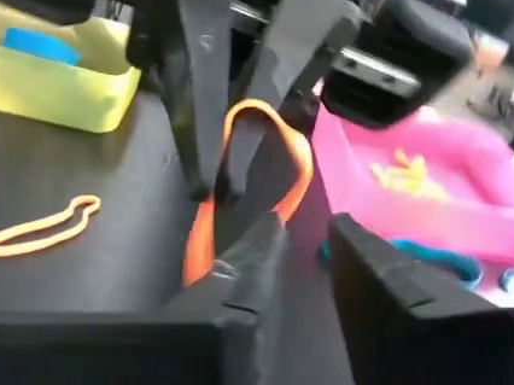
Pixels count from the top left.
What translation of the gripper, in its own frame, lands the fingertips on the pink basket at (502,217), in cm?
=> 20.5 centimetres right / 12.0 centimetres down / 23.3 centimetres forward.
